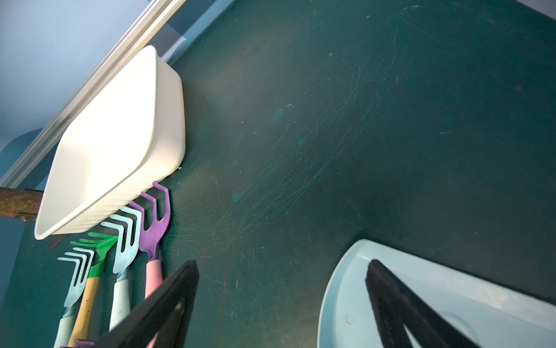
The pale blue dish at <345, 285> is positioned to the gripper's right.
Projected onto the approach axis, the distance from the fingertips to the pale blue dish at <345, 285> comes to 5 centimetres.
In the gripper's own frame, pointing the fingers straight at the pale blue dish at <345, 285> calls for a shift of 6 centimetres right and 7 centimetres down.
